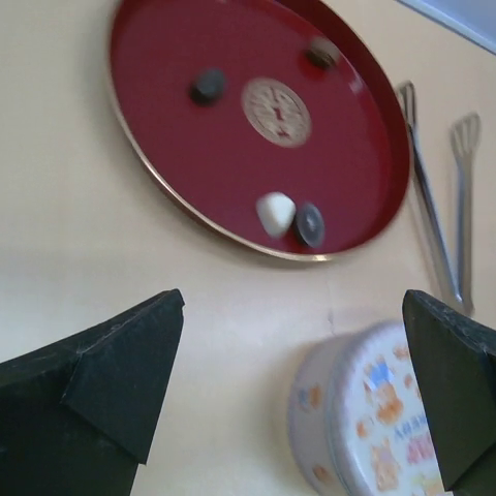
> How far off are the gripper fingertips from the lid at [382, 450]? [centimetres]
The lid at [382, 450] is 16 cm away.
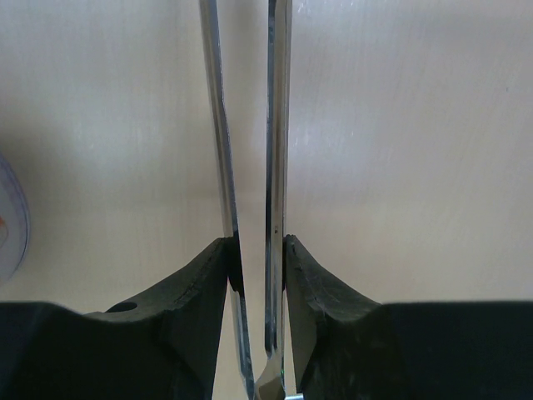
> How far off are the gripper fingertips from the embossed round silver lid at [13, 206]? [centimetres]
The embossed round silver lid at [13, 206] is 11 cm away.
